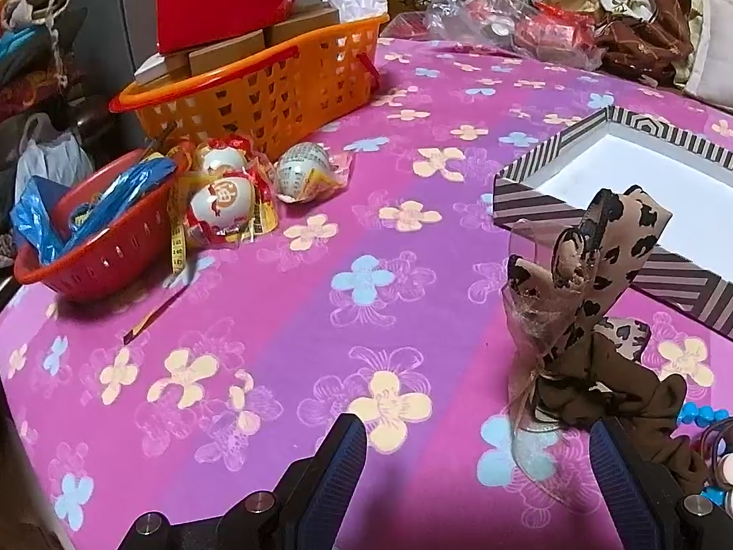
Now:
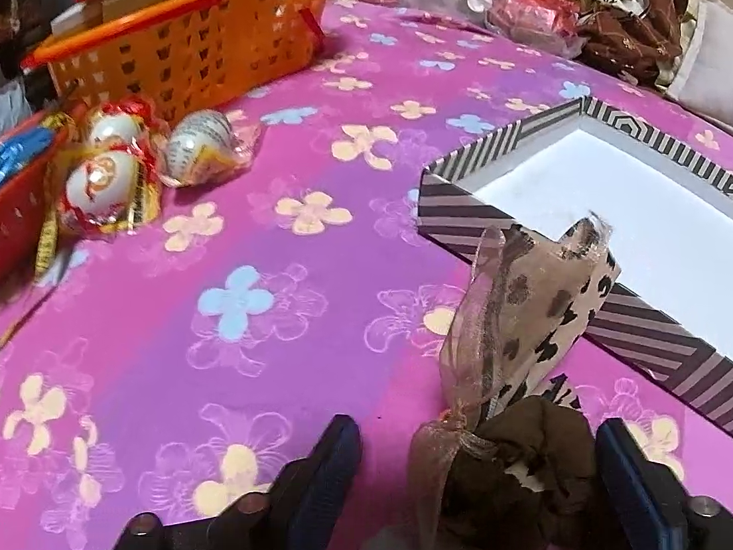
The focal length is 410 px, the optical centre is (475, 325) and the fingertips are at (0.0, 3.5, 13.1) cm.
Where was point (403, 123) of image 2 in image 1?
[465, 144]
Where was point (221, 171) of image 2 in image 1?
[326, 190]
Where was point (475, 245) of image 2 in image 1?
[539, 227]
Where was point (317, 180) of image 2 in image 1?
[406, 192]
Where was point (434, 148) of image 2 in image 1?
[494, 161]
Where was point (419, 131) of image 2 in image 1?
[480, 148]
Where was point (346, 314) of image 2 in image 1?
[450, 281]
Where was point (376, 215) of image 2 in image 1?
[460, 215]
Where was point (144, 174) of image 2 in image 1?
[259, 195]
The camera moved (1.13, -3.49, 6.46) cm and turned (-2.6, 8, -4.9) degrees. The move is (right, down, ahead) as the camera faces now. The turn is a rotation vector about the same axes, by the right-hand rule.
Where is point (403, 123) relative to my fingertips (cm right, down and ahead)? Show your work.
Same point in image 1: (465, 144)
Lens distortion: too large to triangulate
Depth: about 29.5 cm
Right of the camera: about -5.8 cm
Down from the camera: about -16.1 cm
From the fingertips = (right, down, depth) - fingertips = (-5.8, -16.1, 29.5) - (0.0, 3.5, 13.1) = (-5.8, -19.6, 16.4) cm
Between the fingers? no
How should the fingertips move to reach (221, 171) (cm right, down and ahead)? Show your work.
Same point in image 1: (326, 190)
Lens distortion: too large to triangulate
Depth: about 20.8 cm
Right of the camera: about -16.0 cm
Down from the camera: about -9.7 cm
From the fingertips = (right, down, depth) - fingertips = (-16.0, -9.7, 20.8) - (0.0, 3.5, 13.1) = (-16.0, -13.2, 7.7) cm
Between the fingers? no
